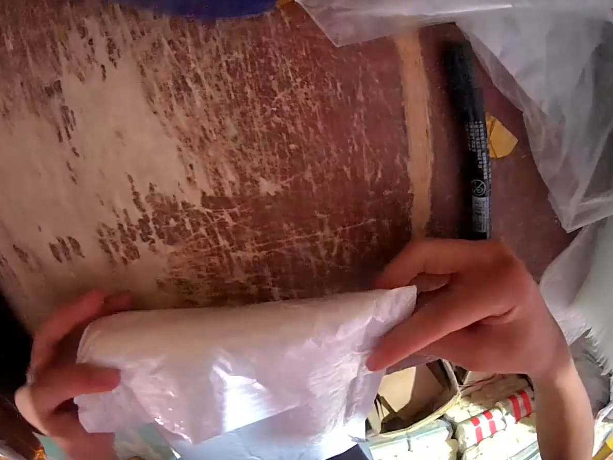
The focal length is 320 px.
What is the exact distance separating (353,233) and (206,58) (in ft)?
0.40

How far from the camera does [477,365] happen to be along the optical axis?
14.2cm

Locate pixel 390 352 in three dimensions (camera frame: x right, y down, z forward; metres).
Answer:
(0.044, 0.060, 0.148)

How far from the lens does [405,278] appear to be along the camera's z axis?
161mm

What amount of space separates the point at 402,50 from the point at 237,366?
0.17 metres

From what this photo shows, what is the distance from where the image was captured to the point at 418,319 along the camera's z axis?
148 mm

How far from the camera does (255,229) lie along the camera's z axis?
0.17 metres

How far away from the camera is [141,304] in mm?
168

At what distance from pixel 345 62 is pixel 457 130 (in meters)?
0.08

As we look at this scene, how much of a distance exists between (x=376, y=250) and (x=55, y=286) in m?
0.20

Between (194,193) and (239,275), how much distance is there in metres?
0.06

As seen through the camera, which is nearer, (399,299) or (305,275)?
(399,299)

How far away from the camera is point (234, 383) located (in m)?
0.13

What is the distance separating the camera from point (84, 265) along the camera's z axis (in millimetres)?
155

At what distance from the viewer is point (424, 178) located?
176mm

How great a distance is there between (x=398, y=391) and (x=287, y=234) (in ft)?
4.38

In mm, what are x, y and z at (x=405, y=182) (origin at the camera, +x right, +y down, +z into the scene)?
(56, -27, 174)

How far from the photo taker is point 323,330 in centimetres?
13.6

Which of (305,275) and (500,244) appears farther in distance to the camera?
(305,275)

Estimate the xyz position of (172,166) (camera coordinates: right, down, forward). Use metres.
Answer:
(-0.066, -0.033, 0.146)
